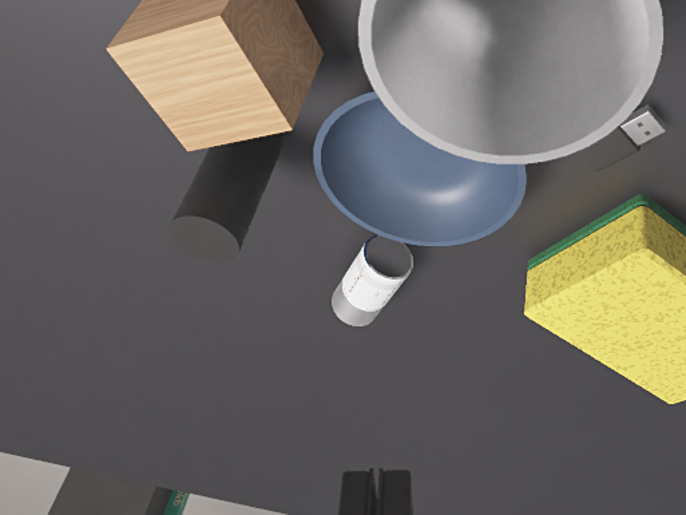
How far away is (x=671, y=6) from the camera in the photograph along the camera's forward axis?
0.709 ft

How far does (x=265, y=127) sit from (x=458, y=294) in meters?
0.166

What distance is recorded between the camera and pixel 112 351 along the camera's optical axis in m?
0.508

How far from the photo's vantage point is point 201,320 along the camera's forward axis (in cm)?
44.7

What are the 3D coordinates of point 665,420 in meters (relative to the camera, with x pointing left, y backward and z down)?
(-0.207, -0.421, 0.105)

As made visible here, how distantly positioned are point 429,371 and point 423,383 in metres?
0.018

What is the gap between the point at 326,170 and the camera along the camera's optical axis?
0.942ft

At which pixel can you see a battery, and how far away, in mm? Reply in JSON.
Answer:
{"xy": [372, 280], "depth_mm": 329}

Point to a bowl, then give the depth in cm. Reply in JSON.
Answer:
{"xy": [409, 179], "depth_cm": 30.1}

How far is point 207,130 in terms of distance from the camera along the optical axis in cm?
24.9

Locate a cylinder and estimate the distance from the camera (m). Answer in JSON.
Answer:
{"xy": [225, 198], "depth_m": 0.267}

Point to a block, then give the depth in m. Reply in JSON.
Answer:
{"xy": [221, 50], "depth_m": 0.220}

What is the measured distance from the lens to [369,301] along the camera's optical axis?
343 millimetres

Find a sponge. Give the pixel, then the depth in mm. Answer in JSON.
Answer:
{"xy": [658, 304], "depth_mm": 282}

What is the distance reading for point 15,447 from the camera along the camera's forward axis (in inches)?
28.54

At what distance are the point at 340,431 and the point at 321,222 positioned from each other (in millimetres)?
245

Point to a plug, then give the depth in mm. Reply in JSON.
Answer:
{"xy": [623, 139], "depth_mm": 251}

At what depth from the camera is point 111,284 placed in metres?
0.435

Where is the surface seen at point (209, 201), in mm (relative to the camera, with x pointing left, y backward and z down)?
(49, -264, -21)
